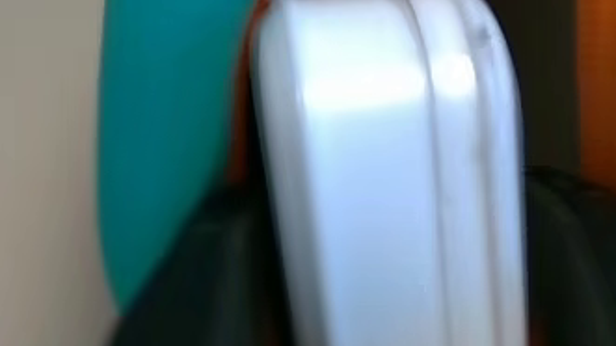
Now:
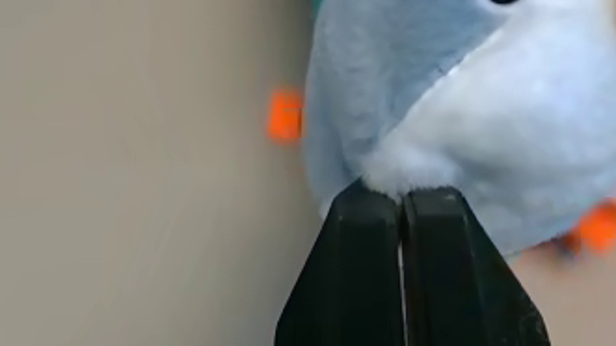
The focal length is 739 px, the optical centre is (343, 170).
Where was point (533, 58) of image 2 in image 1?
out of view
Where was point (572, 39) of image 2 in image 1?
out of view
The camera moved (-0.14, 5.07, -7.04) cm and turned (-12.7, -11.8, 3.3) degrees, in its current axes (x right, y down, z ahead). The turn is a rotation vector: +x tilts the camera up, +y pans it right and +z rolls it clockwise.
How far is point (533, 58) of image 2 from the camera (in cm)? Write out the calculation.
Match in image 1: out of view, so can't triangulate
Depth by eye ≈ 11.9 cm
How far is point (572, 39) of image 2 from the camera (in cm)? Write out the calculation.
Match in image 1: out of view, so can't triangulate
Depth by eye ≈ 11.8 cm
